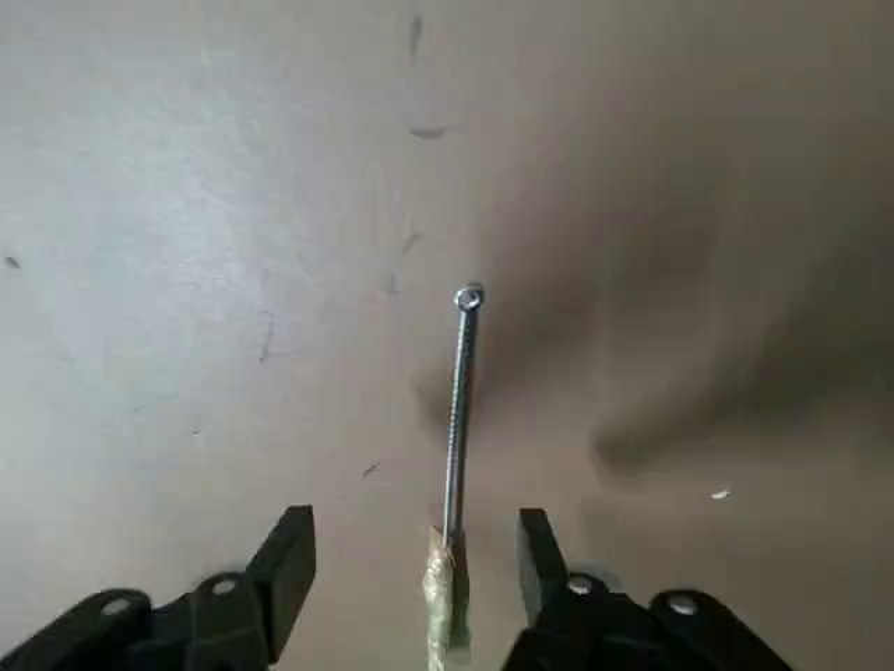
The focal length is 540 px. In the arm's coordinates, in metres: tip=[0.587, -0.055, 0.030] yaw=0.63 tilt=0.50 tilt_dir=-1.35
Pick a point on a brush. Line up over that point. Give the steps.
Brush: pixel (460, 421)
Where the gripper would land: (441, 457)
Gap right in the picture ~ 0.006 m
Gap up in the picture ~ 0.018 m
Picture right, in the arm's axes = (cos(yaw), sin(yaw)) = (cos(0.63), sin(0.63)) = (0.808, 0.589)
Picture up, in the arm's axes = (-sin(yaw), cos(yaw)) = (-0.589, 0.808)
Move = gap right * picture right + gap up * picture up = 0.006 * (0.808, 0.589) + 0.018 * (-0.589, 0.808) = (-0.006, 0.018) m
Target = tip + move = (0.587, -0.055) + (-0.006, 0.018) = (0.581, -0.037) m
Length of the move = sqrt((-0.006)**2 + 0.018**2) = 0.019 m
Already lined up (within 0.02 m)? 0.019 < 0.02, so yes
